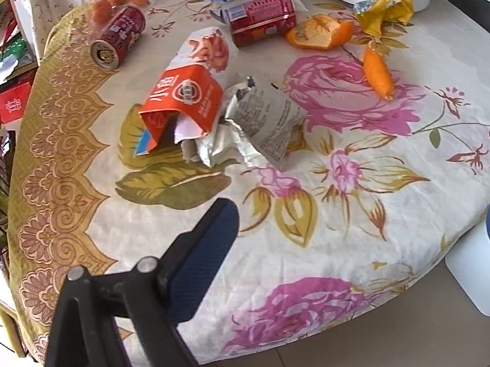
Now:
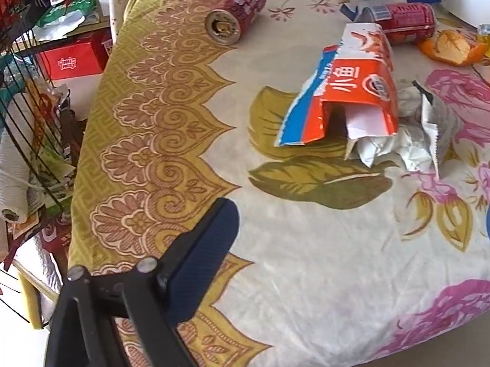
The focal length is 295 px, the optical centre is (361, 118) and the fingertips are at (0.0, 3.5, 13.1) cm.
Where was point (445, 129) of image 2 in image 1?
[263, 121]
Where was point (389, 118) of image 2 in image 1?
[198, 119]
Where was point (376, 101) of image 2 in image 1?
[179, 106]
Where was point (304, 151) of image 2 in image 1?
[158, 159]
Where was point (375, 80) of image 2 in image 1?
[185, 86]
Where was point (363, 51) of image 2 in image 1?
[190, 57]
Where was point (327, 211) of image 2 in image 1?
[172, 212]
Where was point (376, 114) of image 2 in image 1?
[187, 117]
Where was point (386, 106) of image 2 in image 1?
[190, 109]
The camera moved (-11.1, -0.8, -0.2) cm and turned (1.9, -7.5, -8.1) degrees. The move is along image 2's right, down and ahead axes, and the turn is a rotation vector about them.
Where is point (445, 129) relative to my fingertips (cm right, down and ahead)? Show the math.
Match in image 1: (263, 121)
Lens distortion: small
With the camera's turn undone = (263, 121) rotated by (-1.9, 7.5, 8.1) degrees = (304, 120)
Disparity in x = 304 - 445 = -141 px
Pixels from centre = 304 - 361 = -57 px
Depth = (focal length * move right - pixels from centre * move ahead) / disparity = (295 * (-11.1) - (-57) * (-0.2)) / (-141) = (-3274.5 - 11.4) / (-141) = -3285.9 / (-141) = 23.3 cm
Right of the camera ≈ 6.8 cm
Down from the camera ≈ 0.9 cm
Offset = (right, down, depth) - fingertips = (6.8, 0.9, 23.3) - (0.0, 3.5, 13.1) = (6.8, -2.6, 10.2) cm
Between the fingers? no
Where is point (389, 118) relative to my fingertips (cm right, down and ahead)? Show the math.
Match in image 1: (198, 119)
Lens distortion: too large to triangulate
Depth ≈ 20.1 cm
Right of the camera = (x - centre x) * depth / focal length = (389 - 361) * 20.1 / 295 = 1.9 cm
Down from the camera = (y - centre y) * depth / focal length = (118 - 118) * 20.1 / 295 = 0.0 cm
Offset = (right, down, depth) - fingertips = (1.9, 0.0, 20.1) - (0.0, 3.5, 13.1) = (1.9, -3.5, 7.0) cm
Between the fingers? no
